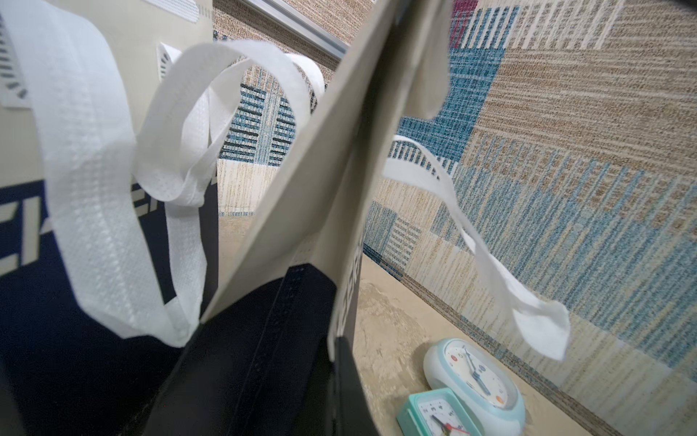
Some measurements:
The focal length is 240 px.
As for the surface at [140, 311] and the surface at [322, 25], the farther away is the surface at [322, 25].
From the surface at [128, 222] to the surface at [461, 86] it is 56 cm.
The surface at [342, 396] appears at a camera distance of 7 cm.
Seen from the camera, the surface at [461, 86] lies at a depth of 48 cm.
